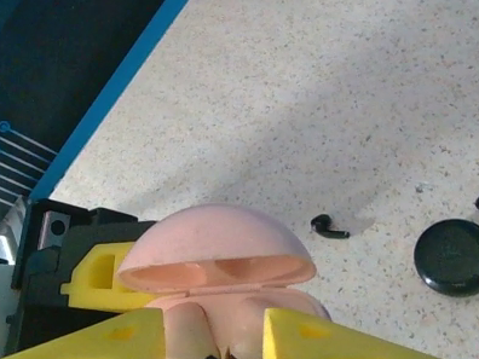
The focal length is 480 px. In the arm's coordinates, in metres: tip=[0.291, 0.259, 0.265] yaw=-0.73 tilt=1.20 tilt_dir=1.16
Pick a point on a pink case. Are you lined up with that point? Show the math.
Pink case: at (226, 261)
Where the gripper would land if lowered straight down: (250, 343)
Offset right in the image ~ 0.000 m
Offset up in the image ~ 0.017 m
Image right, in the arm's axes = (cos(yaw), sin(yaw)) = (cos(-0.73), sin(-0.73)) = (0.745, -0.667)
Image up, in the arm's axes = (-sin(yaw), cos(yaw)) = (0.667, 0.745)
Move = offset right * image right + offset up * image up = 0.000 * (0.745, -0.667) + 0.017 * (0.667, 0.745) = (0.011, 0.013) m
New position = tip + move = (0.291, 0.259) + (0.011, 0.013) = (0.302, 0.272) m
Distance to move = sqrt(0.011**2 + 0.013**2) = 0.017 m
Lined up (within 0.02 m)? 0.017 < 0.02, so yes
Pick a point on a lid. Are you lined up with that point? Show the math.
Lid: at (208, 245)
Where the gripper would land if lowered straight down: (250, 343)
Offset right in the image ~ 0.000 m
Offset up in the image ~ 0.018 m
Image right, in the arm's axes = (cos(yaw), sin(yaw)) = (cos(-0.73), sin(-0.73)) = (0.745, -0.667)
Image up, in the arm's axes = (-sin(yaw), cos(yaw)) = (0.667, 0.745)
Move = offset right * image right + offset up * image up = 0.000 * (0.745, -0.667) + 0.018 * (0.667, 0.745) = (0.012, 0.013) m
New position = tip + move = (0.291, 0.259) + (0.012, 0.013) = (0.303, 0.272) m
Distance to move = sqrt(0.012**2 + 0.013**2) = 0.018 m
Lined up (within 0.02 m)? 0.018 < 0.02, so yes
